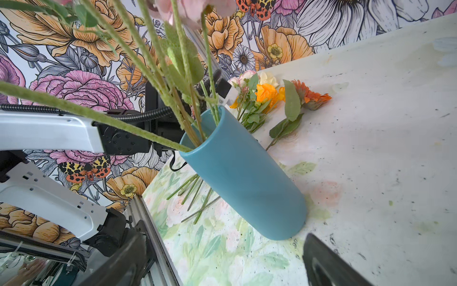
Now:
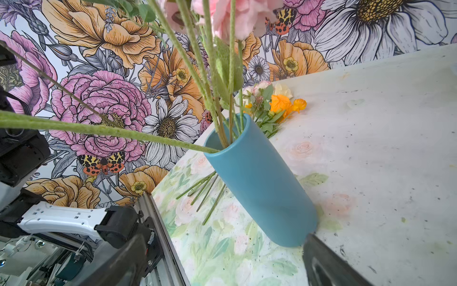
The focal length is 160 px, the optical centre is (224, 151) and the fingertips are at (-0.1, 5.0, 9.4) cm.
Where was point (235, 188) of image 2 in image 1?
[216, 185]
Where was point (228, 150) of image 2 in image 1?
[203, 147]
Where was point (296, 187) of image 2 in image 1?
[282, 178]
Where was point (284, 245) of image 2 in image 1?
[275, 238]
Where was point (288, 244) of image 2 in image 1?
[279, 237]
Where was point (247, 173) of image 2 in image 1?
[227, 169]
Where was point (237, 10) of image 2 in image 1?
out of view
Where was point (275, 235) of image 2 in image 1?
[265, 228]
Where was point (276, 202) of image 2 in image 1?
[262, 194]
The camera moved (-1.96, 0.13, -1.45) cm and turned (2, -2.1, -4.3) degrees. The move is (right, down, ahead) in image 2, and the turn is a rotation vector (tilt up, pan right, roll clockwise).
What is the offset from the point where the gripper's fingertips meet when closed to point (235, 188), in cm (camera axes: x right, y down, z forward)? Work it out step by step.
Match in image 1: (216, 185)
Lens distortion: small
Corrected for the turn = (216, 185) rotated by (-2, 2.1, 4.3) degrees = (219, 190)
Disparity in x = 219 - 235 = -16 px
Pixels from centre = 219 - 224 = -5 px
Depth = (focal length * move right - pixels from centre * move ahead) / disparity = (160 * (-1.96) - (-5) * (-1.45)) / (-16) = (-313.6 - 7.25) / (-16) = -320.85 / (-16) = 20.1 cm
Right of the camera: about 1.5 cm
Down from the camera: about 4.4 cm
Offset = (right, down, depth) - fingertips = (1.5, 4.4, 20.1) - (-0.1, 5.0, 9.4) = (1.6, -0.6, 10.7) cm
Is that point where the fingertips would close? no
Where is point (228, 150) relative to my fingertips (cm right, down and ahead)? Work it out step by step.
Match in image 1: (203, 147)
Lens distortion: small
Corrected for the turn = (203, 147) rotated by (-2, 2.1, 4.3) degrees = (209, 151)
Disparity in x = 209 - 228 = -19 px
Pixels from centre = 209 - 224 = -15 px
Depth = (focal length * move right - pixels from centre * move ahead) / disparity = (160 * (-1.96) - (-15) * (-1.45)) / (-19) = (-313.6 - 21.75) / (-19) = -335.35 / (-19) = 17.7 cm
Right of the camera = (x - centre x) * depth / focal length = (228 - 224) * 17.7 / 160 = 0.4 cm
Down from the camera = (y - centre y) * depth / focal length = (150 - 151) * 17.7 / 160 = -0.1 cm
Offset = (right, down, depth) - fingertips = (0.4, -0.1, 17.7) - (-0.1, 5.0, 9.4) = (0.5, -5.1, 8.3) cm
Is that point where the fingertips would close? no
